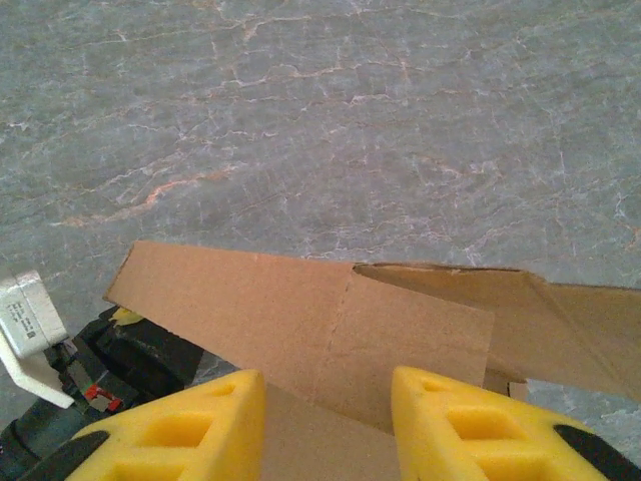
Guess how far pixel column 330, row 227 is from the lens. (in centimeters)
Maybe 35.6 cm.

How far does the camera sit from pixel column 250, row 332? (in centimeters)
Around 13.5 cm.

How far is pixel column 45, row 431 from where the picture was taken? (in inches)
That's 8.3 in.

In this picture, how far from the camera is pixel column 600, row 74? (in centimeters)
Estimated at 38.7 cm.

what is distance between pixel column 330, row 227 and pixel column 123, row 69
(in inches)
Roughly 11.0 in in a straight line.

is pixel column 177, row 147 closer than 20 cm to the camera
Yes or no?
No.

